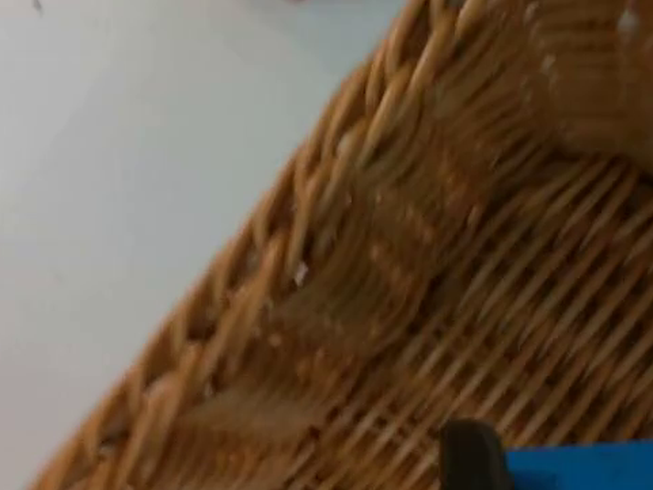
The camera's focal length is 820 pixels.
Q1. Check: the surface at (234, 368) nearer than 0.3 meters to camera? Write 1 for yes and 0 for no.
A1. 1

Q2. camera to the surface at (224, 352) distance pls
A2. 0.154 meters

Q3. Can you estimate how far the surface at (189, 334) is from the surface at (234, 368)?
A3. 0.011 meters

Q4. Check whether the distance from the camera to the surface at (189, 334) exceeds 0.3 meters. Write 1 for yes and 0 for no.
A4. 0

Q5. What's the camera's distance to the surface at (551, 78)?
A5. 0.179 meters

